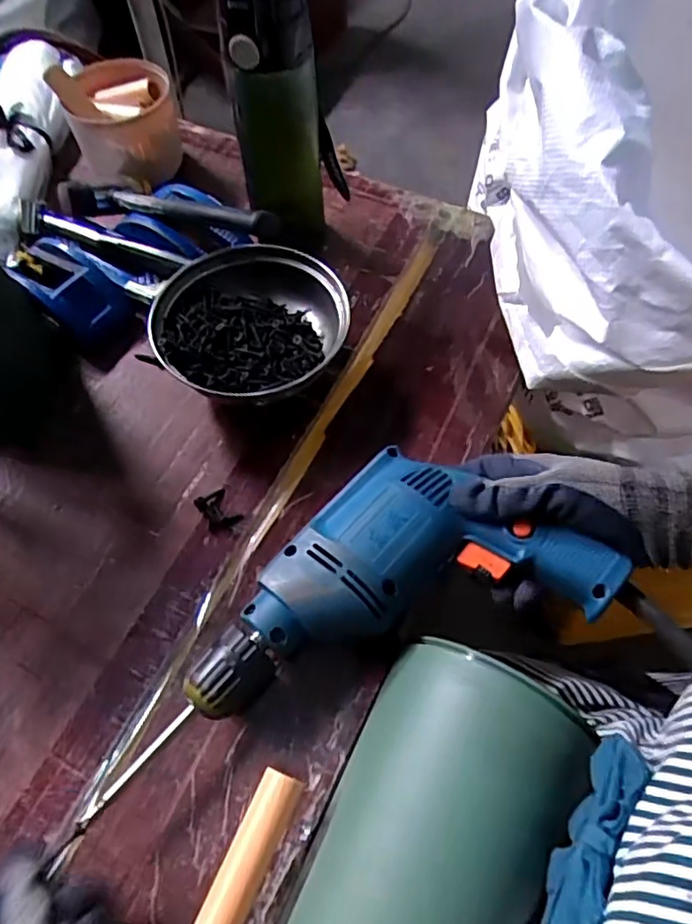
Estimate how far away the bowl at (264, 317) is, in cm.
49.9
